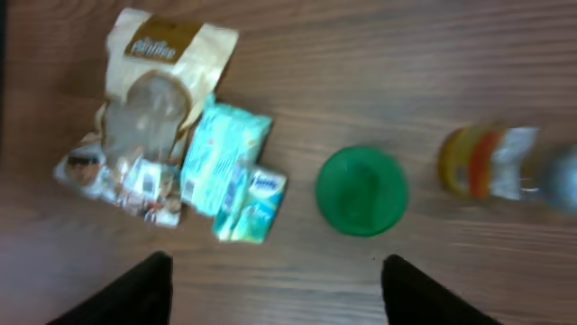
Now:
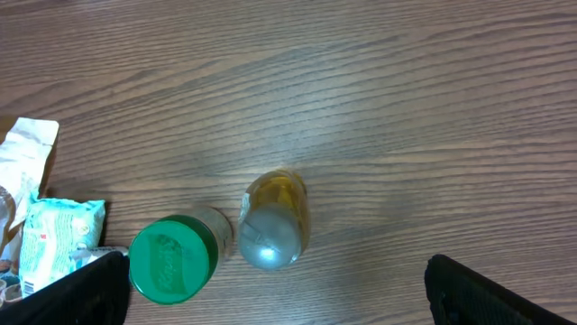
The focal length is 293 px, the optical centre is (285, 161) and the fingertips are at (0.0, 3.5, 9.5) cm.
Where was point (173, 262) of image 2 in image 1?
[365, 194]
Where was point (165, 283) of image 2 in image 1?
[351, 214]
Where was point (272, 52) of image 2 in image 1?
out of view
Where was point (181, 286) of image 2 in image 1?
[368, 220]
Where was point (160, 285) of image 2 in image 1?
[346, 215]
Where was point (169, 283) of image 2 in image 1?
[356, 214]
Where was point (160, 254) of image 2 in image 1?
[352, 182]
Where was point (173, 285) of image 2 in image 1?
[359, 218]
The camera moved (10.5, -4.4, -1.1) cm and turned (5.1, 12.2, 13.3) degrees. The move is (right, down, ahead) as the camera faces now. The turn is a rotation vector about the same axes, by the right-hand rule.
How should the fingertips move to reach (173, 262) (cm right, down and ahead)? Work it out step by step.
Match in image 1: (365, 194)
Lens distortion: small
Without the rotation = (365, 194) rotated by (-5.1, -12.2, -13.3) degrees = (310, 207)
Shift in x = 310 - 173 = 137 px
Pixels from centre = 310 - 285 = 25 px
Depth = (focal length × move right - pixels from centre × move ahead) / shift = (293 × 10.5 - 25 × (-1.1)) / 137 = (3076.5 - (-27.5)) / 137 = 3104 / 137 = 22.7 cm
Right of the camera = (x - centre x) × depth / focal length = (173 - 285) × 22.7 / 293 = -8.7 cm
Down from the camera = (y - centre y) × depth / focal length = (262 - 161) × 22.7 / 293 = 7.8 cm
From the fingertips = (right, down, depth) - fingertips = (-8.7, 7.8, 22.7) - (0.0, 3.5, 9.5) = (-8.7, 4.3, 13.2) cm
Between the fingers? no
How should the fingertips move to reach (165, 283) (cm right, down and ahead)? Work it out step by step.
Match in image 1: (351, 214)
Lens distortion: small
Without the rotation = (351, 214) rotated by (-5.1, -12.2, -13.3) degrees = (302, 230)
Shift in x = 302 - 165 = 137 px
Pixels from centre = 302 - 285 = 17 px
Depth = (focal length × move right - pixels from centre × move ahead) / shift = (293 × 10.5 - 17 × (-1.1)) / 137 = (3076.5 - (-18.7)) / 137 = 3095.2 / 137 = 22.6 cm
Right of the camera ≈ -9.4 cm
Down from the camera ≈ 9.6 cm
From the fingertips = (right, down, depth) - fingertips = (-9.4, 9.6, 22.6) - (0.0, 3.5, 9.5) = (-9.4, 6.1, 13.1) cm
Between the fingers? no
